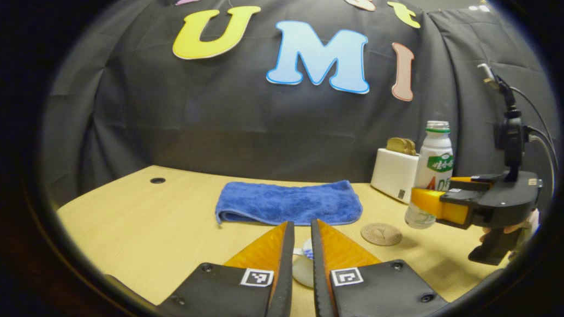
<question>I'd like the distance from the camera to the surface at 322,154.</question>
<answer>71.6 cm</answer>
<question>Can you see whether the surface at 316,151 or the surface at 190,190 is farther from the camera?</question>
<answer>The surface at 316,151</answer>
<question>what depth is the surface at 422,59 at</question>
<answer>57.5 cm</answer>
<question>what is distance of the surface at 388,170 to the camera</question>
<answer>58.1 cm</answer>
